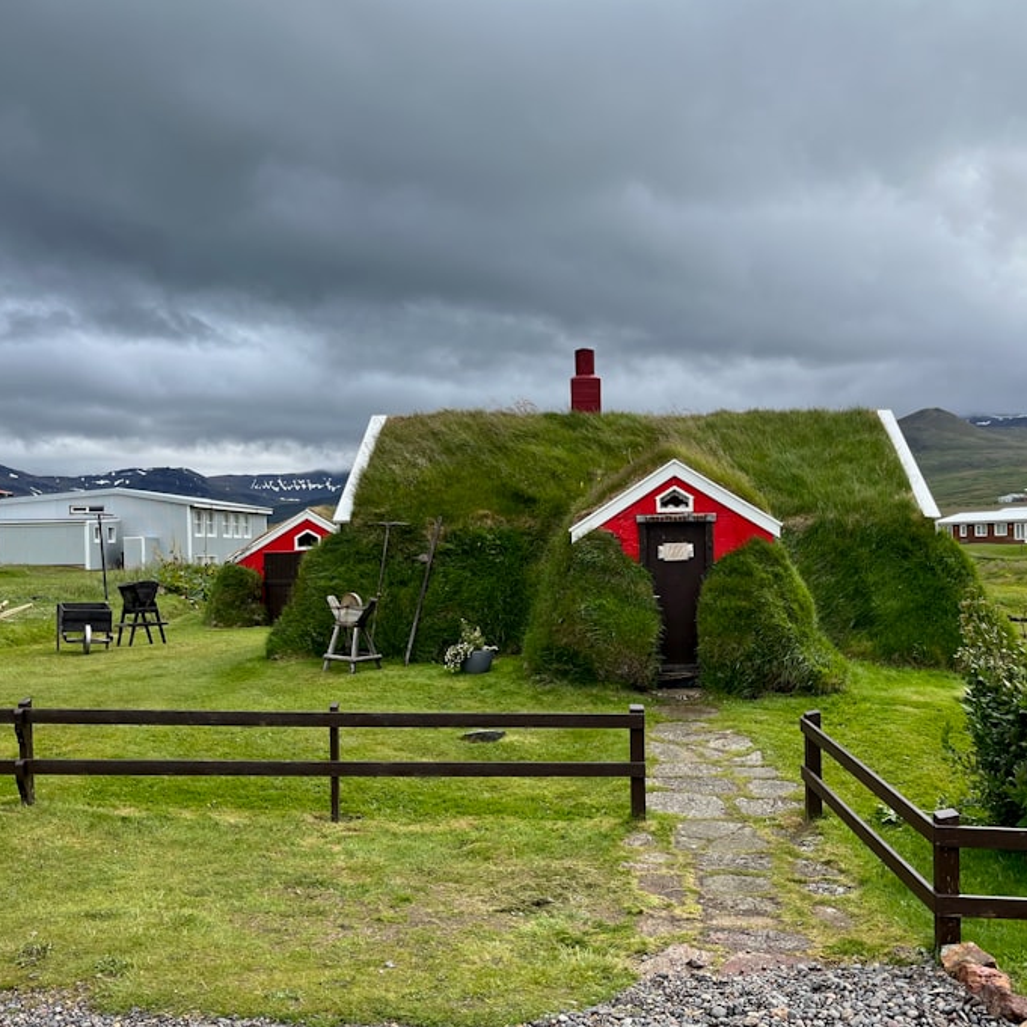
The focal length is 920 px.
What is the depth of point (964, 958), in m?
5.434
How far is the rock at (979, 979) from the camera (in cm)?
510.9
